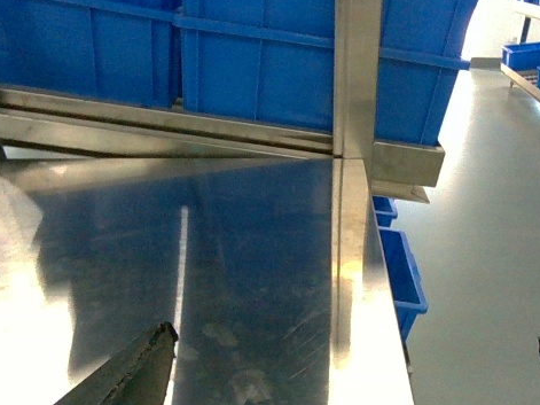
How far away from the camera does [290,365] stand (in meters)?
0.361

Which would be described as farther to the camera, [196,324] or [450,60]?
[450,60]

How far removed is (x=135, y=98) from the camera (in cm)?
88.8

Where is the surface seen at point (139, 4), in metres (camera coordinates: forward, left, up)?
(0.813, 0.216, 0.331)

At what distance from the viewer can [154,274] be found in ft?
1.589

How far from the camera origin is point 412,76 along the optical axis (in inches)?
29.77

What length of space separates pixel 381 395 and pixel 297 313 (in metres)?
0.114

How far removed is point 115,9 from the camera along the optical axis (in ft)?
2.647

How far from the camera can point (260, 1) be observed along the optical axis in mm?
733

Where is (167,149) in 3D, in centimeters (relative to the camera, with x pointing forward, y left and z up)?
(78.9, 16.8, 8.6)

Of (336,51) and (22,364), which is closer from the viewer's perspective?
(22,364)

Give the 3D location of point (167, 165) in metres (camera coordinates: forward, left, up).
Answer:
(0.751, 0.160, 0.057)

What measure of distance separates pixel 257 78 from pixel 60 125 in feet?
1.074

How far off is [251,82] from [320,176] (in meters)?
0.216

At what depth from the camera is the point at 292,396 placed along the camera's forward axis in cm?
33.3

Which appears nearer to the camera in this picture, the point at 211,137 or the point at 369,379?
the point at 369,379

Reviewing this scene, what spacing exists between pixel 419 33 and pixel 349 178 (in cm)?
26.3

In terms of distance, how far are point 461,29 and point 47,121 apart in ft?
2.202

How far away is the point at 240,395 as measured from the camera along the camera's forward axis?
0.337 metres

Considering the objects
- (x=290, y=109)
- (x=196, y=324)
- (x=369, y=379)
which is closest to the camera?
(x=369, y=379)

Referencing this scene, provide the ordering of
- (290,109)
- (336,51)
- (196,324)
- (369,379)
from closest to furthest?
(369,379), (196,324), (336,51), (290,109)

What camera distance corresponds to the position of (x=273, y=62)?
0.772 metres

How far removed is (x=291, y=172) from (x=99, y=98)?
0.371 metres
